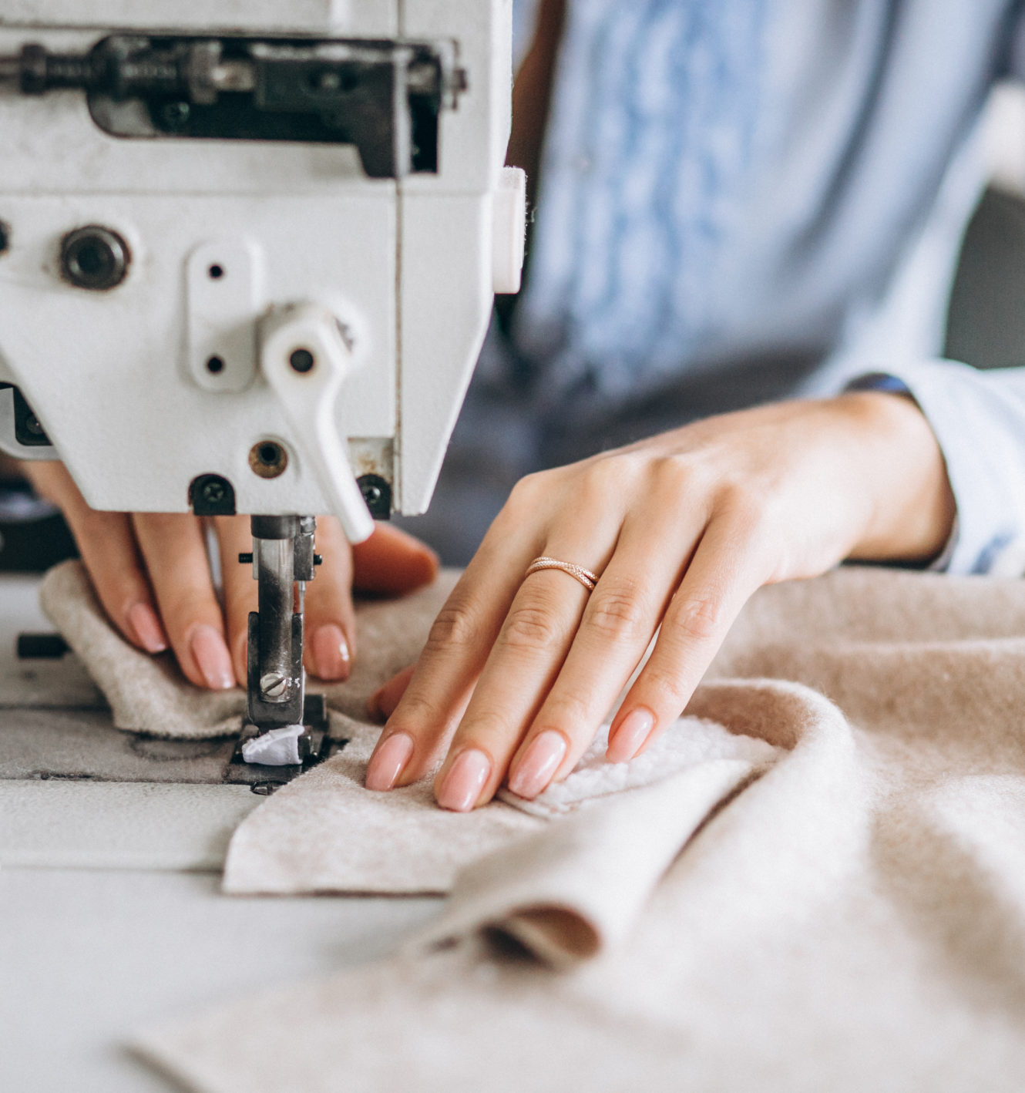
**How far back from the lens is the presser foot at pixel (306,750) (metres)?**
0.415 metres

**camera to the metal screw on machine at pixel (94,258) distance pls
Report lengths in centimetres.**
37.1 centimetres

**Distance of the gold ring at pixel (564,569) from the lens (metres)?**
0.436 metres

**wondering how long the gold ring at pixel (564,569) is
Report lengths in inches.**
0.7 inches

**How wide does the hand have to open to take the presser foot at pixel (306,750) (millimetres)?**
20 millimetres

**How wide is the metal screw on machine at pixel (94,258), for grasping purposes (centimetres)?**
1.6 centimetres

